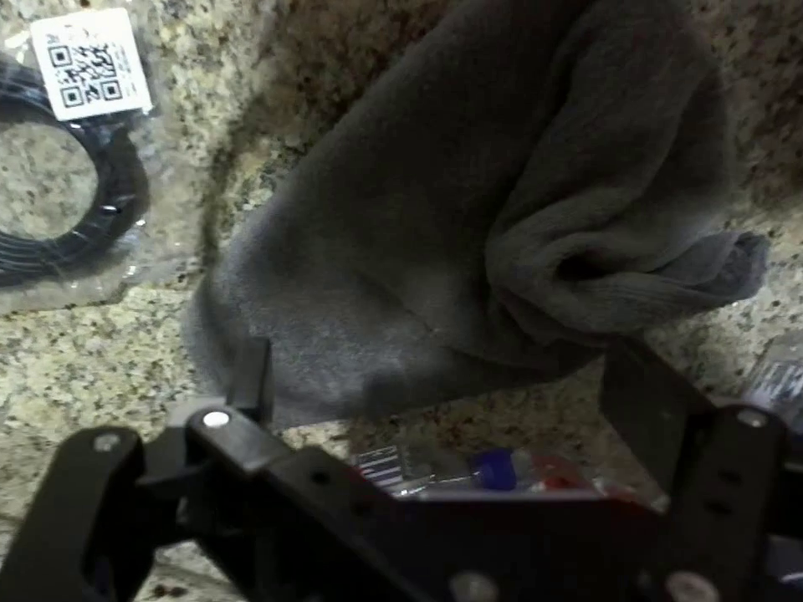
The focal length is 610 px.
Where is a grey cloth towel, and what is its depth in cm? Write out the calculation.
Location: (477, 237)
Edges: (210, 272), (728, 129)
Span in pixels = sqrt((728 - 210)^2 + (272 - 129)^2) = 537 px
Real span: about 30.3 cm
Depth = focal length * real span / span in pixels = 610 * 30.3 / 537 = 34.4 cm
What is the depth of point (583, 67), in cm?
30.3
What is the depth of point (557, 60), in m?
0.310
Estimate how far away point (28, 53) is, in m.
0.318
